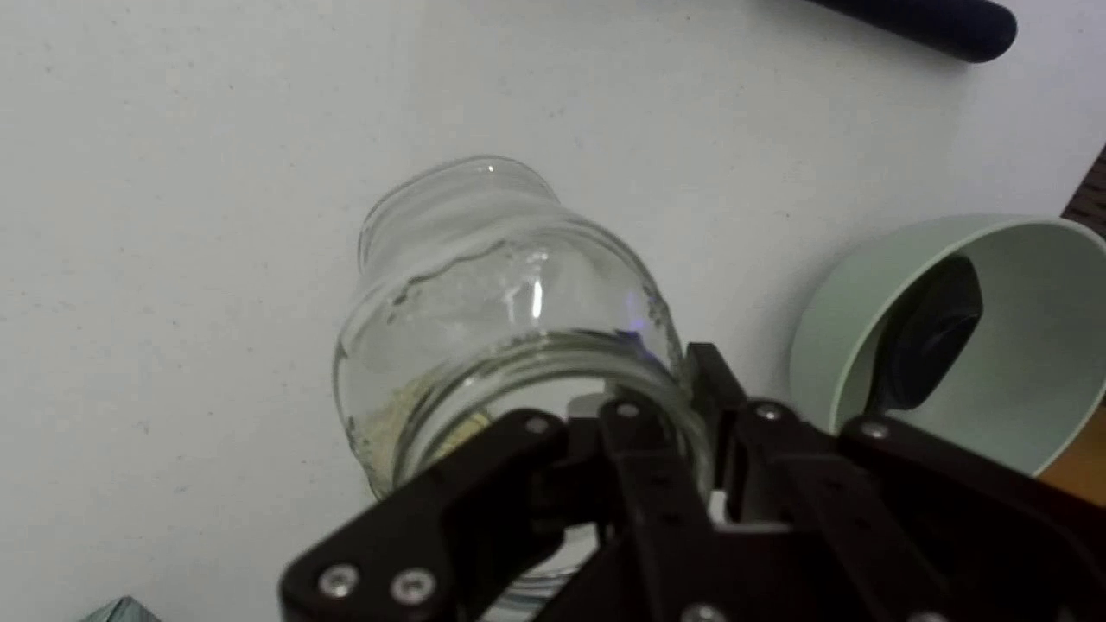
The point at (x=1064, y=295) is 5 centimetres above the table.
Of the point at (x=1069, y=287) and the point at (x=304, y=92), the point at (x=1069, y=287) is higher.
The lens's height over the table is 26 centimetres.
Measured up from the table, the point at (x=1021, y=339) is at 3 centimetres.
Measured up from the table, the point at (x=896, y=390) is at 4 centimetres.
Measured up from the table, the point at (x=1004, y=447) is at 5 centimetres.
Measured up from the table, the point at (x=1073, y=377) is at 6 centimetres.
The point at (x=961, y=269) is 2 centimetres above the table.
